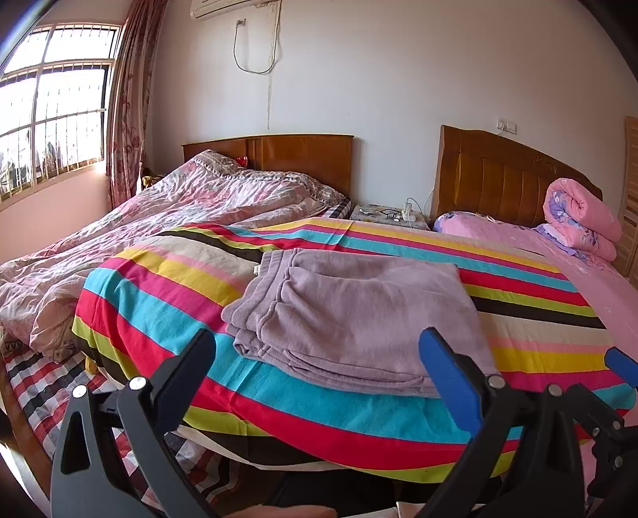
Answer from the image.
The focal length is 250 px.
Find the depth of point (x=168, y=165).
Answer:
1.980 meters
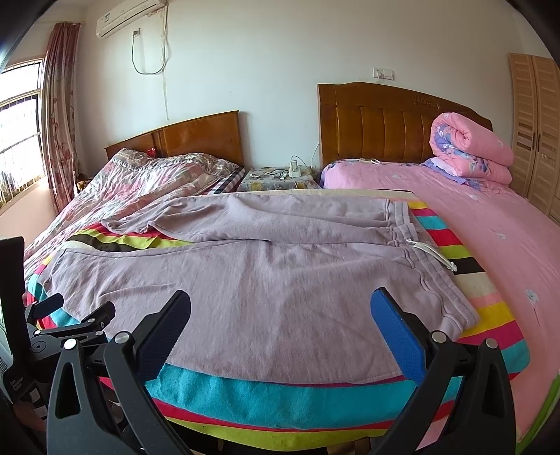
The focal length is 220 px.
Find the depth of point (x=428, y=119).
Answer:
1.243 meters
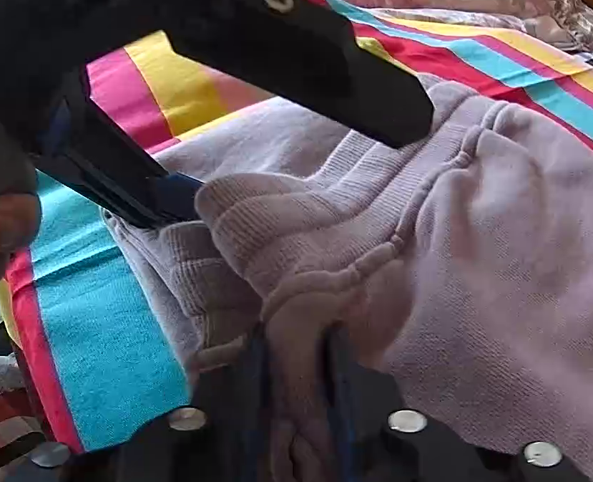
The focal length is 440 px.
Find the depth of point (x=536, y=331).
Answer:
0.135 meters
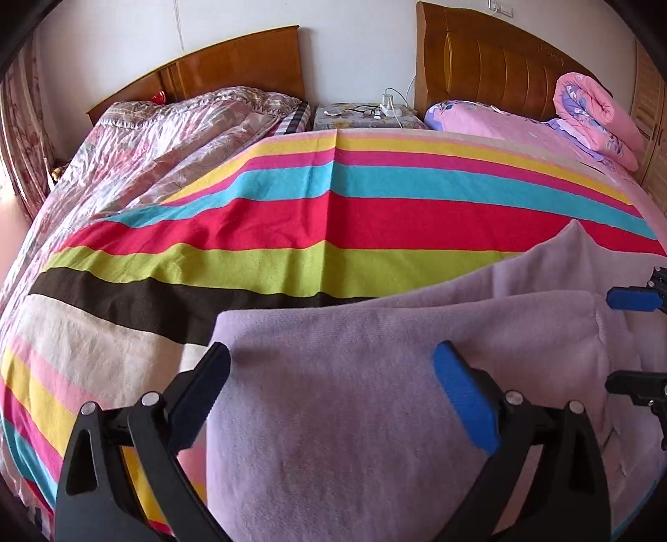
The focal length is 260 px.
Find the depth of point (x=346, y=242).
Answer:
0.199 meters
